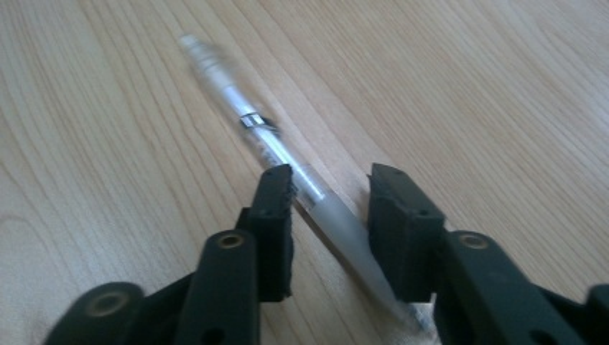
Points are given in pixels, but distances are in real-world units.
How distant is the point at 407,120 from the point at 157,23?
0.124m

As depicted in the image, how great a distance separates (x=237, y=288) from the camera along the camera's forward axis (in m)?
0.056

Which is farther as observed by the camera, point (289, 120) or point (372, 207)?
point (289, 120)

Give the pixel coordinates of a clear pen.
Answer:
[287, 157]

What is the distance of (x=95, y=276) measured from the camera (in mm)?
105

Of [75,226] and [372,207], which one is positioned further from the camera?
[75,226]

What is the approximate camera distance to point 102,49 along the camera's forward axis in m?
0.143

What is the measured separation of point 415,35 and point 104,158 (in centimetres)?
14.3

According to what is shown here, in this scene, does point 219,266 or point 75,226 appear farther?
point 75,226

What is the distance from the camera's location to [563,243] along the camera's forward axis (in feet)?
0.348

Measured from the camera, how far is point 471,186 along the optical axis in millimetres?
114

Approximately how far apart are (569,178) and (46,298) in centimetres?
18.9

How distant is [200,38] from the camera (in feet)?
0.472

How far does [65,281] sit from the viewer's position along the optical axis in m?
0.105

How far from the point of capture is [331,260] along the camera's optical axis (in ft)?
0.347

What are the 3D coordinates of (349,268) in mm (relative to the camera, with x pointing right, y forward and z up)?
(16, 105, -32)

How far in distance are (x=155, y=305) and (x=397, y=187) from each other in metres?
0.061

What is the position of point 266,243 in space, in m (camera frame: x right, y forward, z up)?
(-0.009, 0.073, -0.016)
